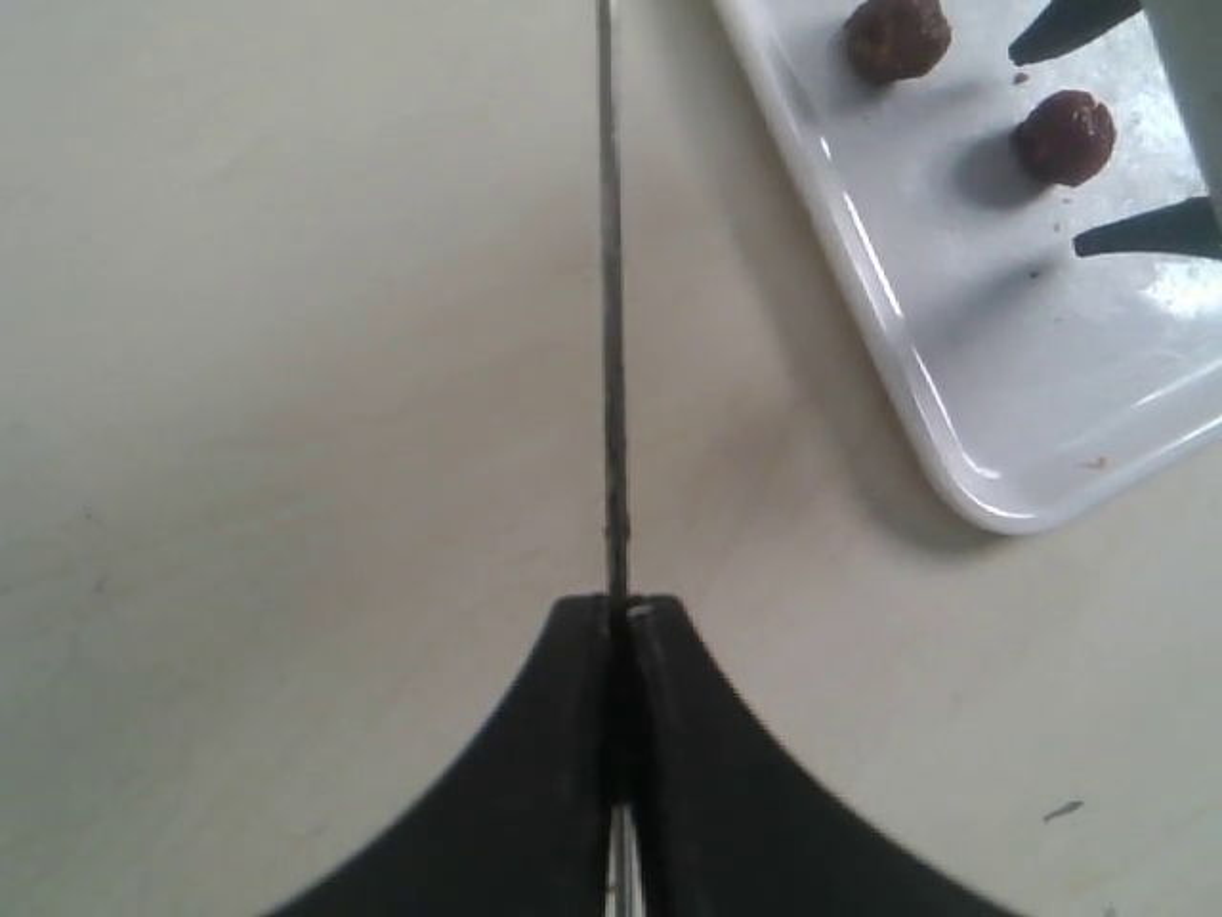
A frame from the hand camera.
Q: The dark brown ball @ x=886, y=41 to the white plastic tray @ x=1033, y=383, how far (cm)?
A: 10.9 centimetres
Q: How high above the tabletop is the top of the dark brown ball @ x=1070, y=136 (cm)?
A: 2.6 centimetres
